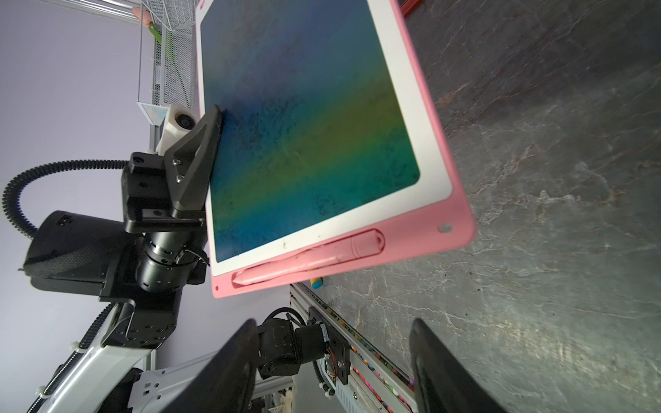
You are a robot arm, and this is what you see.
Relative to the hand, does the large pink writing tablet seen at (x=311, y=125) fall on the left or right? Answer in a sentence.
To grasp the large pink writing tablet seen at (x=311, y=125), the jaws have to slide left.
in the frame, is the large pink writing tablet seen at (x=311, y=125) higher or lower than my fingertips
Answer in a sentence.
In the frame, the large pink writing tablet seen at (x=311, y=125) appears higher than the fingertips.
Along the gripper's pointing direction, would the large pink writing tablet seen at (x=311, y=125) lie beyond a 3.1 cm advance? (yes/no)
Yes.
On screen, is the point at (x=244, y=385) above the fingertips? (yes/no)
No.
